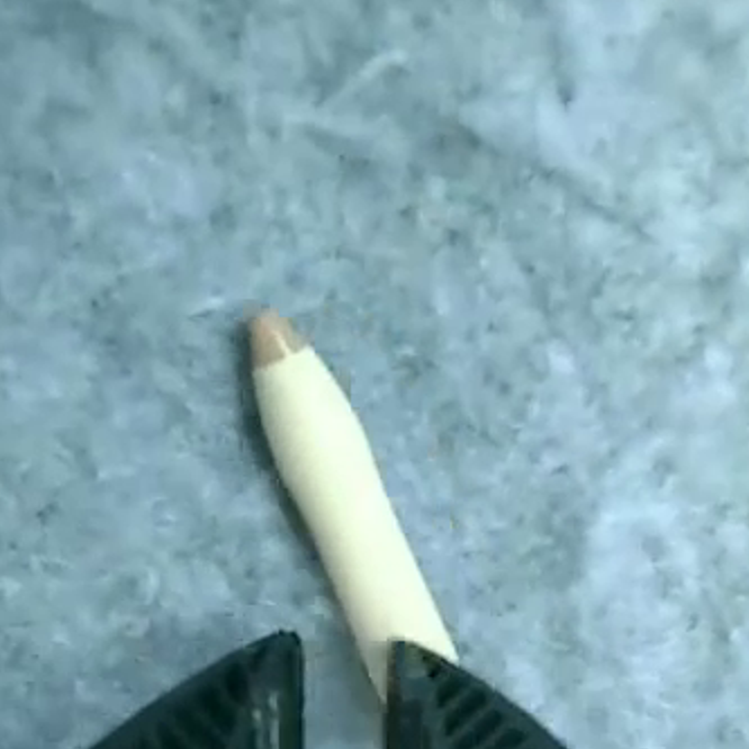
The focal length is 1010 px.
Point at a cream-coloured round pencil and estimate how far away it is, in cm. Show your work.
Position in the image: (318, 439)
Opposite edges: (260, 316), (406, 640)
Size in pixels = √((406 - 260)² + (640 - 316)²) = 355 px
True size ≈ 4.4 cm
Depth = focal length · true size / size in pixels = 1010 · 4.4 / 355 = 12.5 cm
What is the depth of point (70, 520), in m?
0.125
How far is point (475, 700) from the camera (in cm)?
11.3
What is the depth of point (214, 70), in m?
0.111
